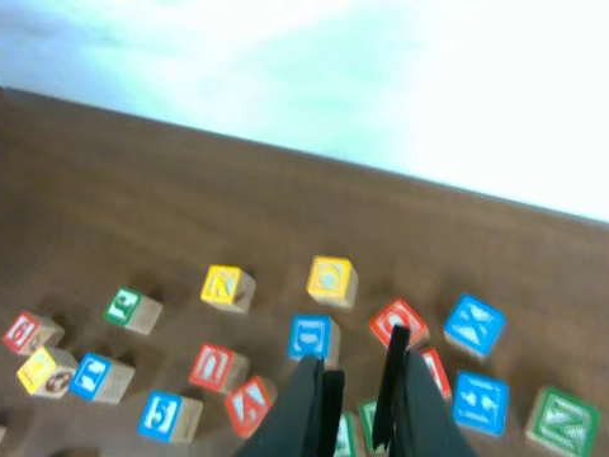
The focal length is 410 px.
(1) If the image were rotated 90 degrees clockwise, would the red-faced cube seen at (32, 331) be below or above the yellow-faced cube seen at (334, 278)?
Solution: above
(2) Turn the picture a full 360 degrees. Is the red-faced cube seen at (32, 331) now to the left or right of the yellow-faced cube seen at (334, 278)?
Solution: left
